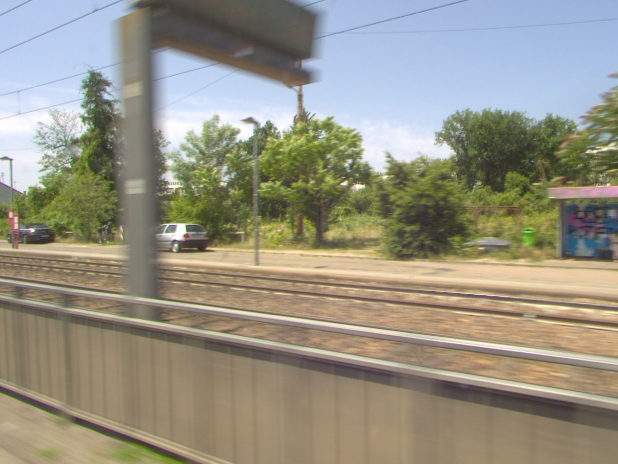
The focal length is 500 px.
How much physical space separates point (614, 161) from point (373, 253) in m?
9.96

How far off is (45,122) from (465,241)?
5763 cm

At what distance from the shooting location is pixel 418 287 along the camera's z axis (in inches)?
430

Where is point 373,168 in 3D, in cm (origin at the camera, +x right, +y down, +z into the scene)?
(338, -318, 2563)

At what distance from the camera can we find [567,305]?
8.49m

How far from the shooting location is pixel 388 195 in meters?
20.2

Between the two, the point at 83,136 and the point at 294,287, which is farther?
the point at 83,136

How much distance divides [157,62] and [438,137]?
2663 inches

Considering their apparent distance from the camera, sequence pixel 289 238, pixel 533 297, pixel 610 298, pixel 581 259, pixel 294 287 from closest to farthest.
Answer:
pixel 610 298 < pixel 533 297 < pixel 294 287 < pixel 581 259 < pixel 289 238

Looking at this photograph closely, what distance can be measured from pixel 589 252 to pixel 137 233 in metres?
17.0

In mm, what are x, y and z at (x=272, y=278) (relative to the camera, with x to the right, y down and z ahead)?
(-922, 1186, 13361)

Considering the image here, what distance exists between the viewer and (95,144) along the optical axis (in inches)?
2189

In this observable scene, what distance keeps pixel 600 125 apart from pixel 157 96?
16750mm

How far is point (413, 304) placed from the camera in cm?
888

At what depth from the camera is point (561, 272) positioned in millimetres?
14127

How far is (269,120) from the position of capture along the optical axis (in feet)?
238

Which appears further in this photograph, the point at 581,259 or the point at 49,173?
the point at 49,173

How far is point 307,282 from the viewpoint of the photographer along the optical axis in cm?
1252

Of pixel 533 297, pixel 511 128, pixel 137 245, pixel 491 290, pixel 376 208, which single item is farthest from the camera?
pixel 511 128

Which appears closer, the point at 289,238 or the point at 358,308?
the point at 358,308

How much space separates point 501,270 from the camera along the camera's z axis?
14.8 m

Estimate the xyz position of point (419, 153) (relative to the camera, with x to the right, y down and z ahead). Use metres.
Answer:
(4.87, -3.34, 21.37)

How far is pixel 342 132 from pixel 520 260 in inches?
419
